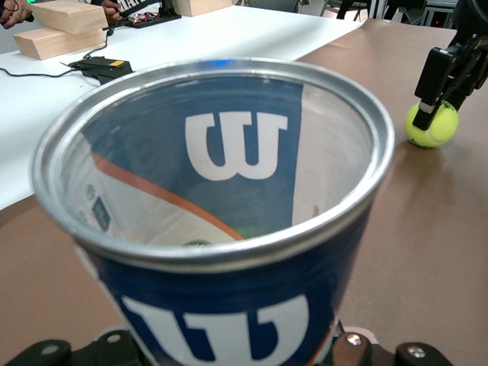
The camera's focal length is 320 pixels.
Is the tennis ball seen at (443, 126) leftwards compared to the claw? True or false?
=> false
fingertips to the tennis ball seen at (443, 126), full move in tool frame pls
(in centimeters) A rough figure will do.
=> right 25, up 14 and forward 26
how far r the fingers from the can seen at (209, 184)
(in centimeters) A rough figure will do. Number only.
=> 7
